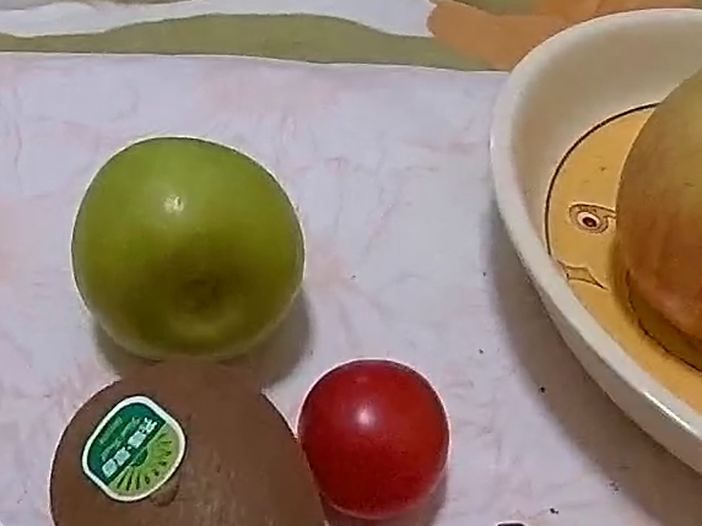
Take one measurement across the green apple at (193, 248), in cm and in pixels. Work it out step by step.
Real span ≈ 5.1 cm
Opposite edges: (71, 248), (303, 248)
Span in pixels = 303 − 71 = 232 px
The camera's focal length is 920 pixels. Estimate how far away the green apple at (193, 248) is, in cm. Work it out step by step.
Depth = focal length × real span ÷ span in pixels = 920 × 5.1 ÷ 232 = 20.2 cm
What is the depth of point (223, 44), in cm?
63.2
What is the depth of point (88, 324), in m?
0.23
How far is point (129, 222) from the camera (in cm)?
19.4
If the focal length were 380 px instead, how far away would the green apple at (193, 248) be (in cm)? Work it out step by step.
Depth = focal length × real span ÷ span in pixels = 380 × 5.1 ÷ 232 = 8.4 cm
